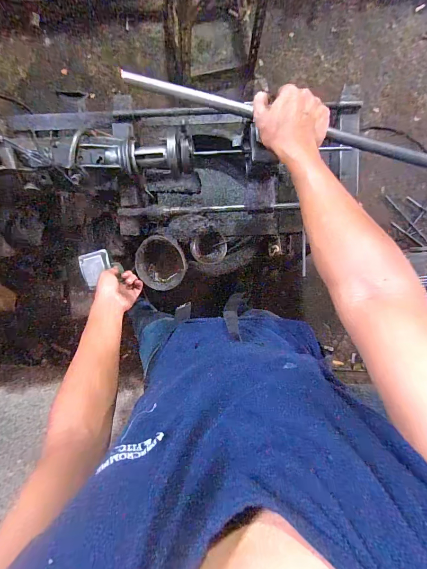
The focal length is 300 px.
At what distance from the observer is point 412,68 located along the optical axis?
1.351 meters

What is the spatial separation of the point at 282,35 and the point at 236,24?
0.758 feet

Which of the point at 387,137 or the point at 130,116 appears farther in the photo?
the point at 387,137

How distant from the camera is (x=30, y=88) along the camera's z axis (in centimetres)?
133.8

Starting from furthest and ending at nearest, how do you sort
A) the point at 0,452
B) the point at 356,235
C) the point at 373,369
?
the point at 0,452 > the point at 356,235 > the point at 373,369

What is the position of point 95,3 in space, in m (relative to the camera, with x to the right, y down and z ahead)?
(-0.503, -1.192, 1.292)

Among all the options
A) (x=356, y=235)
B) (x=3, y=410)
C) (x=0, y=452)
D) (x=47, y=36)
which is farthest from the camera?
(x=47, y=36)

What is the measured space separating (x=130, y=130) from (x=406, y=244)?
4.090 ft

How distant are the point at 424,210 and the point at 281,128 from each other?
1294mm

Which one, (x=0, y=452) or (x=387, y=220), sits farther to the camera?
(x=387, y=220)

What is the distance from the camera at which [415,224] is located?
136.3 centimetres

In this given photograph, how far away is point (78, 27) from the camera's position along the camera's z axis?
4.350ft

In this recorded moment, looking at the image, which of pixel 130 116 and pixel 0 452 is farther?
pixel 0 452

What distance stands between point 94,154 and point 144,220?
162mm

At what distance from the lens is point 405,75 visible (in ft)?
4.478

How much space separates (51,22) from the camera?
128.7cm

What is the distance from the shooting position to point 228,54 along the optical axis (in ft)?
4.303

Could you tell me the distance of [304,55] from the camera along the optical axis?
1.341m

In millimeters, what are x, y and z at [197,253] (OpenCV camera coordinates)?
(-38, -75, 733)

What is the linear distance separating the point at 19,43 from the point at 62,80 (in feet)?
0.732

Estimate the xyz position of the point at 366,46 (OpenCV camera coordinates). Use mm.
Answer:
(683, -1059, 1355)

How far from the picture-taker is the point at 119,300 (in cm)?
56.9

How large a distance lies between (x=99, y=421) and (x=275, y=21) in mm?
1664
